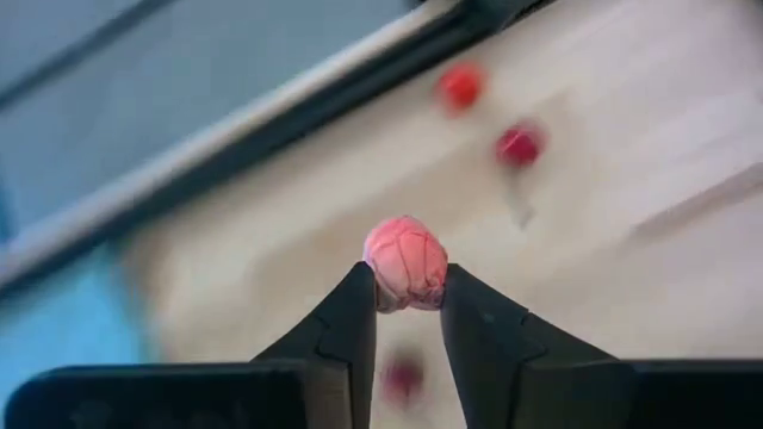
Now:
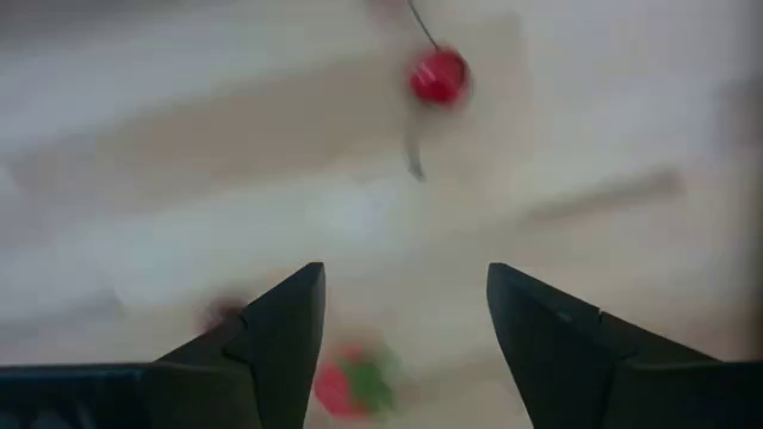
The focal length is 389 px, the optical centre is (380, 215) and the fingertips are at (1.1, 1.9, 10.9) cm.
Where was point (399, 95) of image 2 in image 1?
[496, 166]
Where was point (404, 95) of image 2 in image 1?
[499, 165]
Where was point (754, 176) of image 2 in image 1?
out of view
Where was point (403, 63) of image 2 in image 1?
[494, 143]
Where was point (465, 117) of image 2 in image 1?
[549, 171]
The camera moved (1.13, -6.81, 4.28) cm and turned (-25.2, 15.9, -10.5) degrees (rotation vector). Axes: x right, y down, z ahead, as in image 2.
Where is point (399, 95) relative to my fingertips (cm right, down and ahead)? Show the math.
Match in image 1: (496, 166)
Lens distortion: small
Without the rotation = (496, 166) rotated by (25.2, -15.9, 10.5) degrees = (417, -8)
Parallax in y = -8 - 95 = -103 px
Pixels from centre = -8 - 215 = -223 px
Depth = (focal length * move down - pixels from centre * move ahead) / parallax = (389 * (-6.81) - (-223) * 4.28) / (-103) = (-2649.09 - (-954.44)) / (-103) = -1694.65 / (-103) = 16.5 cm
Right of the camera = (x - centre x) * depth / focal length = (399 - 380) * 16.5 / 389 = 0.8 cm
Down from the camera = (y - centre y) * depth / focal length = (95 - 215) * 16.5 / 389 = -5.1 cm
Offset = (right, down, depth) - fingertips = (0.8, -5.1, 16.5) - (1.1, 1.9, 10.9) = (-0.3, -7.0, 5.6) cm
Between the fingers? no
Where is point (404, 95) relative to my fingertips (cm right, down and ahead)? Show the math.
Match in image 1: (499, 165)
Lens distortion: small
Without the rotation = (499, 165) rotated by (25.2, -15.9, 10.5) degrees = (421, -8)
Parallax in y = -8 - 95 = -103 px
Pixels from centre = -8 - 215 = -223 px
Depth = (focal length * move down - pixels from centre * move ahead) / parallax = (389 * (-6.81) - (-223) * 4.28) / (-103) = (-2649.09 - (-954.44)) / (-103) = -1694.65 / (-103) = 16.5 cm
Right of the camera = (x - centre x) * depth / focal length = (404 - 380) * 16.5 / 389 = 1.0 cm
Down from the camera = (y - centre y) * depth / focal length = (95 - 215) * 16.5 / 389 = -5.1 cm
Offset = (right, down, depth) - fingertips = (1.0, -5.1, 16.5) - (1.1, 1.9, 10.9) = (-0.1, -7.0, 5.6) cm
Between the fingers? no
